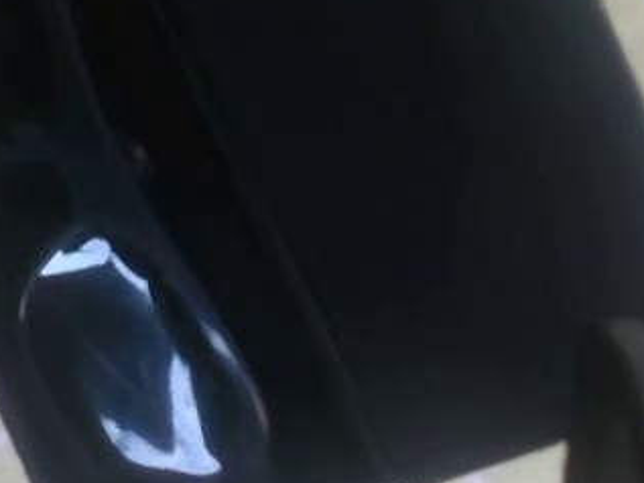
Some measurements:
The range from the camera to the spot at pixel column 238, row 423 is 23.3 centimeters.
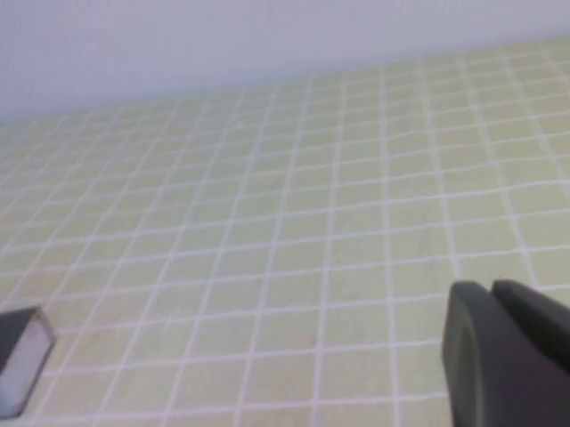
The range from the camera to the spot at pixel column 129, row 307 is 47.6 centimeters.
